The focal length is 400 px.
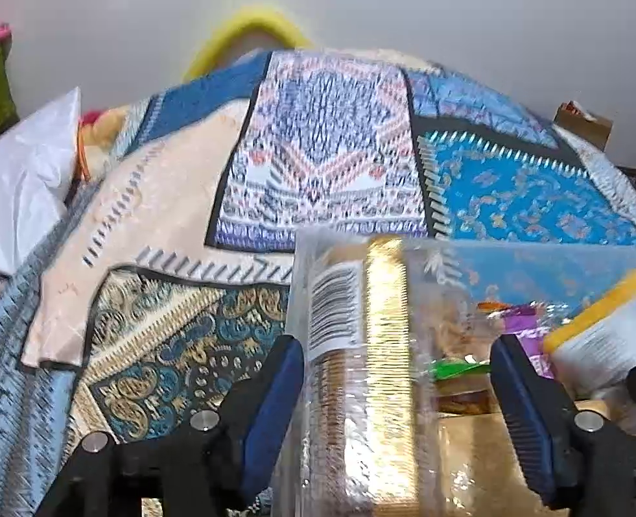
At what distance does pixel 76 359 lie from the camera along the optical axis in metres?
0.229

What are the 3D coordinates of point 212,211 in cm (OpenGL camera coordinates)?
(-8.3, 3.5, -30.1)

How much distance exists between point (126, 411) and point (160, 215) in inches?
6.06

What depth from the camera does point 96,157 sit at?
0.539 m

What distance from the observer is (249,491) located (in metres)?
0.071

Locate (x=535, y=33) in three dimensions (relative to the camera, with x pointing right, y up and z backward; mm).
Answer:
(702, 769, -1040)

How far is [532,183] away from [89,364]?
403 mm

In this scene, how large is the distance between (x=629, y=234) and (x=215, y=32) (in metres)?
1.201

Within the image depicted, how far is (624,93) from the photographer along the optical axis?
1164 mm

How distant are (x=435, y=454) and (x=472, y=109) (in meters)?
0.399

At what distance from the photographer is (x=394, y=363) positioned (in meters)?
0.110

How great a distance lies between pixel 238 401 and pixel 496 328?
0.132 meters

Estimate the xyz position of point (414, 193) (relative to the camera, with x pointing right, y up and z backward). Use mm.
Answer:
(77, 52, -312)

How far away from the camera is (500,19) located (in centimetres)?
102.2

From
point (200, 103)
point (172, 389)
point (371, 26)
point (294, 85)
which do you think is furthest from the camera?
point (371, 26)

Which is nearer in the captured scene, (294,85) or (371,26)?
(294,85)

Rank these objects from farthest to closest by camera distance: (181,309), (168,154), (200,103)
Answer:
1. (200,103)
2. (168,154)
3. (181,309)

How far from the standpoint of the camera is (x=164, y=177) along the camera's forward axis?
33.8 centimetres

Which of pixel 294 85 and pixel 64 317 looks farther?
pixel 294 85

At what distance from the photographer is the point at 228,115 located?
386mm

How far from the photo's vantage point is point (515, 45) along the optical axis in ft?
3.553

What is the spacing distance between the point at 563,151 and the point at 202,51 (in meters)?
1.091

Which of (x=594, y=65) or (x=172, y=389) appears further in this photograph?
(x=594, y=65)
